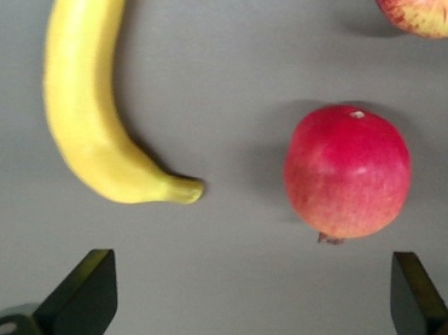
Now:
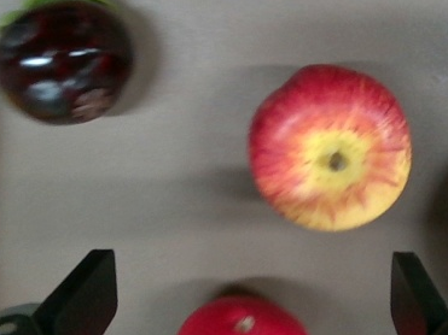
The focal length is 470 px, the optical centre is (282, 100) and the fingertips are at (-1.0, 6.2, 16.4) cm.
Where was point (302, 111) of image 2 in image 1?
out of view
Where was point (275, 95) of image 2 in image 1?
out of view
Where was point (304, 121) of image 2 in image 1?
out of view
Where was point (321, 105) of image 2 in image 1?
out of view
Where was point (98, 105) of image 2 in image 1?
out of view
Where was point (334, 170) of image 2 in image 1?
out of view
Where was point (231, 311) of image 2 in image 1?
[344, 108]
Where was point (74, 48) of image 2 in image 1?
out of view
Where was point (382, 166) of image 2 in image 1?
out of view
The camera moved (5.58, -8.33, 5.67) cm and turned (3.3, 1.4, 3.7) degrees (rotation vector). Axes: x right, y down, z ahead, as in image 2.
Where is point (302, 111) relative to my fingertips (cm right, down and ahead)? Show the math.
In image 1: out of view, so can't triangulate
Depth ≈ 18.8 cm
Right of the camera = (x − centre x) × depth ÷ focal length = (302 − 282) × 18.8 ÷ 470 = 0.8 cm
Down from the camera = (y − centre y) × depth ÷ focal length = (111 − 100) × 18.8 ÷ 470 = 0.4 cm
Offset = (right, down, depth) − fingertips = (0.8, 0.4, 18.8) − (-1.0, 6.2, 16.4) = (1.8, -5.8, 2.4) cm
Between the fingers? no
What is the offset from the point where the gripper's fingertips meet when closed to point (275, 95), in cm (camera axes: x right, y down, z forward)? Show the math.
In image 1: out of view, so can't triangulate
Depth ≈ 19.7 cm
Right of the camera = (x − centre x) × depth ÷ focal length = (275 − 282) × 19.7 ÷ 470 = -0.3 cm
Down from the camera = (y − centre y) × depth ÷ focal length = (95 − 100) × 19.7 ÷ 470 = -0.2 cm
Offset = (right, down, depth) − fingertips = (-0.3, -0.2, 19.7) − (-1.0, 6.2, 16.4) = (0.7, -6.4, 3.3) cm
Between the fingers? no
